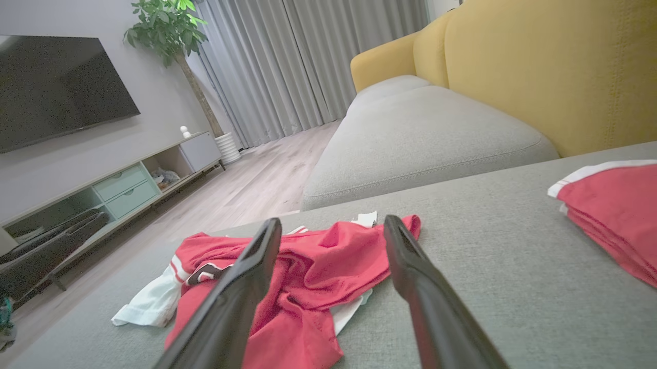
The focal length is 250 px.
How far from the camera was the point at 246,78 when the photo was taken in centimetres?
351.3

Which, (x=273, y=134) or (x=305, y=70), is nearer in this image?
(x=305, y=70)

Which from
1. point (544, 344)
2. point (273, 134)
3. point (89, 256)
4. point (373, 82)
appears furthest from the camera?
point (273, 134)

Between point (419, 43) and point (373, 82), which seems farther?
point (373, 82)

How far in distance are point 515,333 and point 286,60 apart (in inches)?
149.84

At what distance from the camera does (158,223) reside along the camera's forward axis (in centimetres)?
201.3

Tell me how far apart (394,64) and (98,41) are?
8.800 feet

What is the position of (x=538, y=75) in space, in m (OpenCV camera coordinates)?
(0.442, -0.274, 0.516)

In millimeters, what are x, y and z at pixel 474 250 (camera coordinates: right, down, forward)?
(127, 40, 221)

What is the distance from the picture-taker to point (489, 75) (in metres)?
0.767

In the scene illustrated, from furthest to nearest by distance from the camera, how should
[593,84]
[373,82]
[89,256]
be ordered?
[373,82] → [89,256] → [593,84]

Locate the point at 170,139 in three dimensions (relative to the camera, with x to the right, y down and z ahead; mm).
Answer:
(-1761, -736, 2789)

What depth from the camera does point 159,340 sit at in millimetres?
258

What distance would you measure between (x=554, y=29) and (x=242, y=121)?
3904 millimetres

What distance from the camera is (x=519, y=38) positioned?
562 millimetres

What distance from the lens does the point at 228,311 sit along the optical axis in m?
0.067

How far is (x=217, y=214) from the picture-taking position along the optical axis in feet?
5.709

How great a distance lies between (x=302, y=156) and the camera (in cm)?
238.4

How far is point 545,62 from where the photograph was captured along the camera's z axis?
48.5 centimetres

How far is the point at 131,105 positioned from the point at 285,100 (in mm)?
1843

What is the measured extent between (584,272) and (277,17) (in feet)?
12.718

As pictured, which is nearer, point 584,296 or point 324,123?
point 584,296

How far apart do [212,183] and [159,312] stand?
261.1 centimetres
